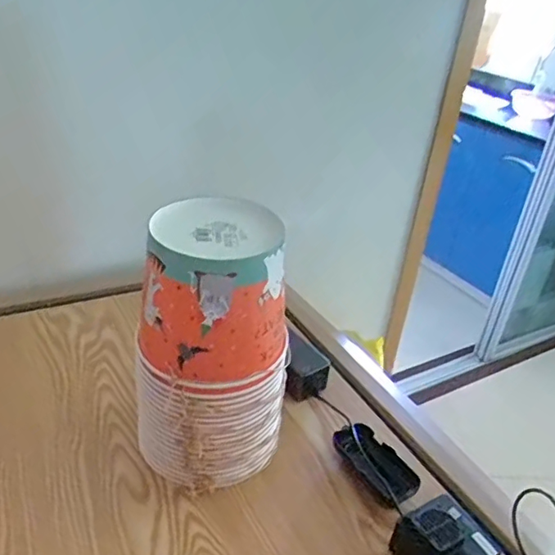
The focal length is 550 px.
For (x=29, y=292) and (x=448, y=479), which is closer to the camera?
(x=448, y=479)

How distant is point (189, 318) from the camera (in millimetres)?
498

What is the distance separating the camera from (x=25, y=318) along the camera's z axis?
826 mm

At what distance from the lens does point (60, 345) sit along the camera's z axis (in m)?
0.78

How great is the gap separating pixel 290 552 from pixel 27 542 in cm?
25.5

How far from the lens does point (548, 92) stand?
213.4 cm

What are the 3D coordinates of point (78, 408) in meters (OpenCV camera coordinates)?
(-0.247, 0.162, 0.685)

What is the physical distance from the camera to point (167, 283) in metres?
0.49

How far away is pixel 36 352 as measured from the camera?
0.77 meters

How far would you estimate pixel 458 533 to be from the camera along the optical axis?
1.738ft

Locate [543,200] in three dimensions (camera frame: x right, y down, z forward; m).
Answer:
(0.969, -0.279, 2.009)

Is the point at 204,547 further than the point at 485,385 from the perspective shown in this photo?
No

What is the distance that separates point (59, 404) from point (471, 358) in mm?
1600

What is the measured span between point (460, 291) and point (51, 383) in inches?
83.13

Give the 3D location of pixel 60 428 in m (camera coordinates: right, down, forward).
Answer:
(-0.258, 0.180, 0.656)

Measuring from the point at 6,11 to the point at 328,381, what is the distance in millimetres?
1037

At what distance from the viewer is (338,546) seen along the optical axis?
56.2 centimetres

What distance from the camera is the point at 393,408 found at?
748 mm

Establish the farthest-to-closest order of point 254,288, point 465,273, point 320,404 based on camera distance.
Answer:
point 465,273 > point 320,404 > point 254,288

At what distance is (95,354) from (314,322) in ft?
1.12

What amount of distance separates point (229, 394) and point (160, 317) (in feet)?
0.34

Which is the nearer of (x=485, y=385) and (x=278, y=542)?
(x=278, y=542)

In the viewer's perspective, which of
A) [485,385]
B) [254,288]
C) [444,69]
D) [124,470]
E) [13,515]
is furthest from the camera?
[485,385]
